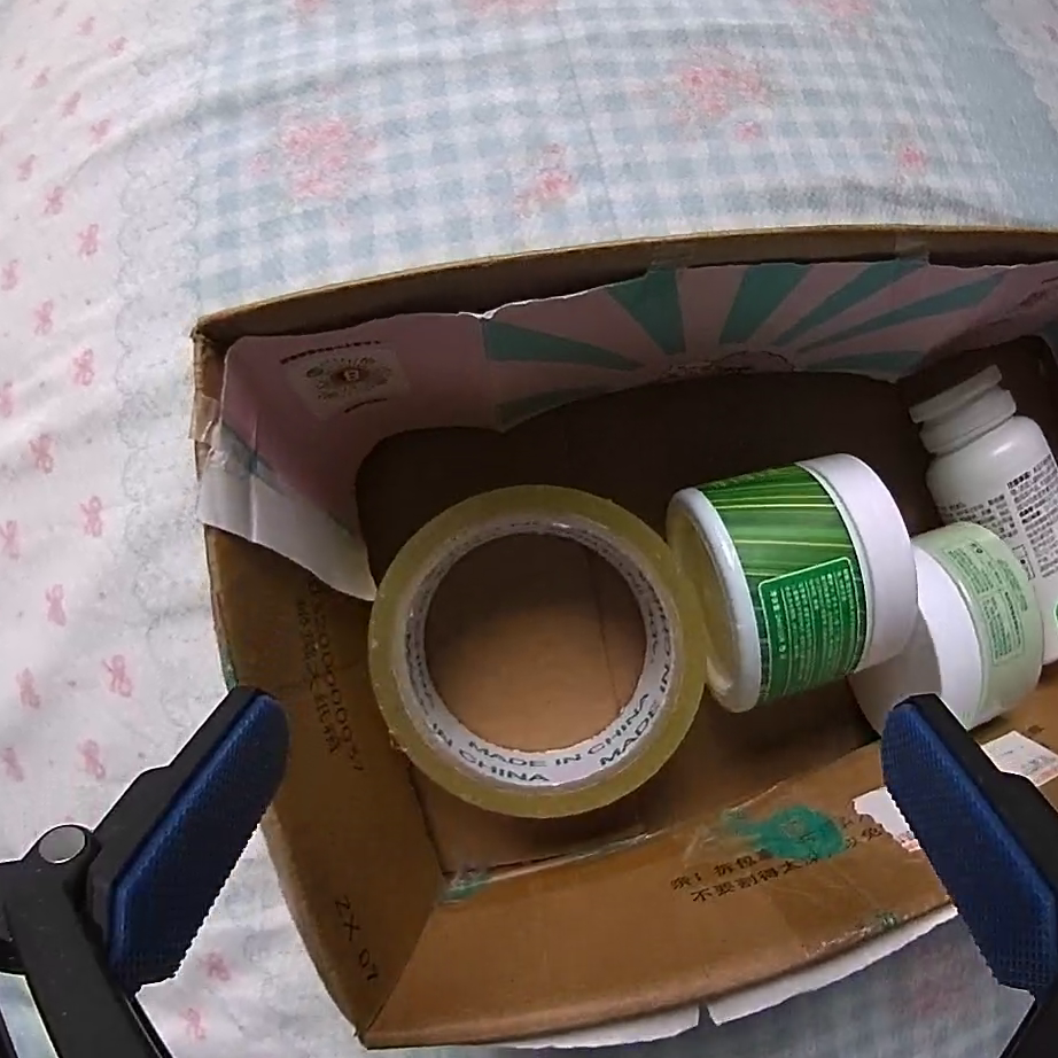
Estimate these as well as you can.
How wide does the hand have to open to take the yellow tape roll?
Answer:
91 mm
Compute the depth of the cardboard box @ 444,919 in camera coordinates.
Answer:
176 mm
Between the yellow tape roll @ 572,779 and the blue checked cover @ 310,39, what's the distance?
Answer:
312 mm
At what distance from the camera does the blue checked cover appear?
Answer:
249 mm
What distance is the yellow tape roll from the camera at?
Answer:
186 mm
